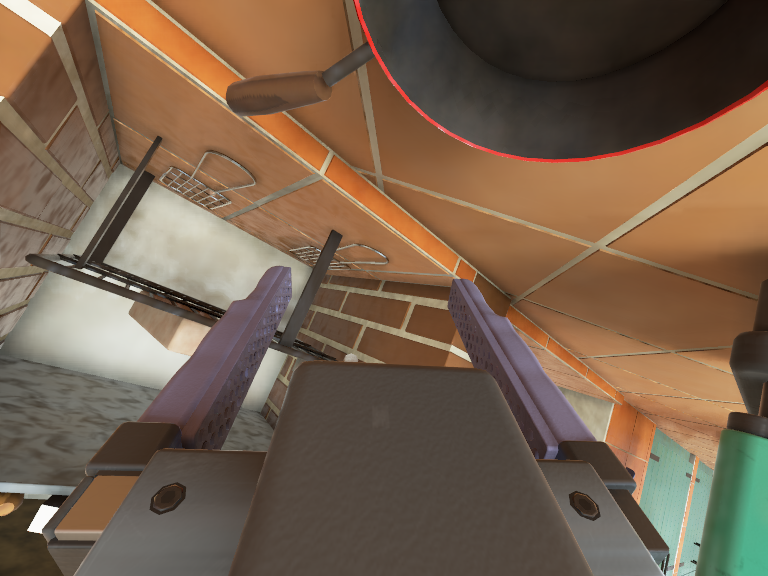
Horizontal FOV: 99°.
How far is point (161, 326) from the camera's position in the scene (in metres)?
0.435

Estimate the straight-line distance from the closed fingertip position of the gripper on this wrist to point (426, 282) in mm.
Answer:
428

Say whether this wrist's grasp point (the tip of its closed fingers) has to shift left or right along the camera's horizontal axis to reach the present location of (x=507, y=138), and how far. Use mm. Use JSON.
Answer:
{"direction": "right", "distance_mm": 82}

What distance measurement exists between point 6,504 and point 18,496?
0.033ft

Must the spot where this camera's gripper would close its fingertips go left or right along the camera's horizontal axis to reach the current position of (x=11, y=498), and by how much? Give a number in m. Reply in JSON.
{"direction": "left", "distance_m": 0.365}

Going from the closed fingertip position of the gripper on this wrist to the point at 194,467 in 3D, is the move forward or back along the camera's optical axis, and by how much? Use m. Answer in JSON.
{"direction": "back", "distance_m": 0.114}

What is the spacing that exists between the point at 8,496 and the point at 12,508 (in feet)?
0.041

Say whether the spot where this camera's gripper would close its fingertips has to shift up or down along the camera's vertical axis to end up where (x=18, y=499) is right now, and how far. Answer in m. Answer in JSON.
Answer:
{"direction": "down", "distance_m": 0.214}

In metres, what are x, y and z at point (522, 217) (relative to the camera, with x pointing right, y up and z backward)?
(0.144, 0.073, -0.341)

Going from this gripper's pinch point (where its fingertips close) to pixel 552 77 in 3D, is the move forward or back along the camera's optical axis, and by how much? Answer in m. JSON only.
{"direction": "forward", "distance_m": 0.022}

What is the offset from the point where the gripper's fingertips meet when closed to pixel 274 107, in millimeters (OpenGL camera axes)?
(-61, 111, -33)

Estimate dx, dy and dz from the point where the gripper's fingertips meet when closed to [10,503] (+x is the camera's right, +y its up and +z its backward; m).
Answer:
(-0.363, -0.213, -0.155)

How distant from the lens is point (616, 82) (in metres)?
0.173

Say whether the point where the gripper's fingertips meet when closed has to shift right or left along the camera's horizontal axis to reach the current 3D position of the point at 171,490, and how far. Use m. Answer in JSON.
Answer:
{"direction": "left", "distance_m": 0.027}

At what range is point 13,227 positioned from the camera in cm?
34.7

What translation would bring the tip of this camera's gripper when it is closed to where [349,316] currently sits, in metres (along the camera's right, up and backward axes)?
(-0.074, -0.066, -0.588)

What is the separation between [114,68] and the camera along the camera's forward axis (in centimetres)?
31.3

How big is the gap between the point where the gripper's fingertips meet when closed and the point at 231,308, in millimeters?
70

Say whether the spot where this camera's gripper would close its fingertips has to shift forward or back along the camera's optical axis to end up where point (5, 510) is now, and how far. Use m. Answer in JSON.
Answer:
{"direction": "forward", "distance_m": 0.153}
